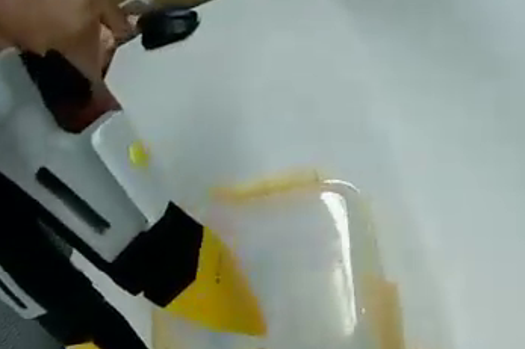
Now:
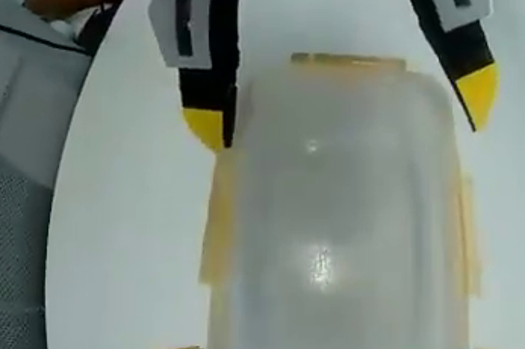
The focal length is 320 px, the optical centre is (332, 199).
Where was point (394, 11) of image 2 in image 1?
[338, 74]
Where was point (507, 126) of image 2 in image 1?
[475, 179]
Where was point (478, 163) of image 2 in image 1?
[442, 235]
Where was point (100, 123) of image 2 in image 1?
hidden
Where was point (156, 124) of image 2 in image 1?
hidden
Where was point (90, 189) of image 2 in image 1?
hidden
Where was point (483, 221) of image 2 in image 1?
[452, 300]
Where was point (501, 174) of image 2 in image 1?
[471, 240]
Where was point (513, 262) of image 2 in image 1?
[492, 335]
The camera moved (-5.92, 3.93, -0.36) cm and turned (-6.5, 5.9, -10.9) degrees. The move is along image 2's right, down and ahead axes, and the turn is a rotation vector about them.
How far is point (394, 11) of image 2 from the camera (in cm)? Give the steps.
In image 1: (338, 74)
Lens distortion: too large to triangulate
Depth by eye ~ 27.5 cm
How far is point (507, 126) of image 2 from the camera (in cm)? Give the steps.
In image 1: (475, 179)
Lens distortion: too large to triangulate
Depth by eye ~ 23.2 cm
